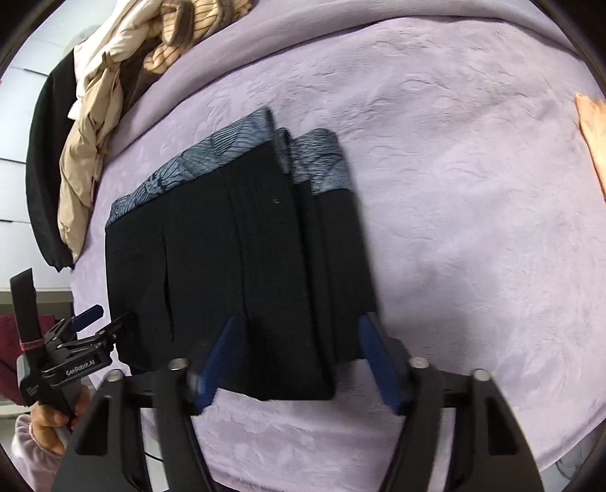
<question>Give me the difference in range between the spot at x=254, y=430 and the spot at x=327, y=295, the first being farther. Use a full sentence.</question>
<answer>Relative to the camera, the spot at x=254, y=430 is deeper than the spot at x=327, y=295 by 0.044 metres.</answer>
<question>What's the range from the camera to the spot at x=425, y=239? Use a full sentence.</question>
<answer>The z-distance from the camera to the spot at x=425, y=239 is 0.130 metres.</answer>
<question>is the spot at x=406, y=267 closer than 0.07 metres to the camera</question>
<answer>nope</answer>
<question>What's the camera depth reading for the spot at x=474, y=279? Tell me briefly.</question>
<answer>The spot at x=474, y=279 is at a depth of 0.111 metres.</answer>
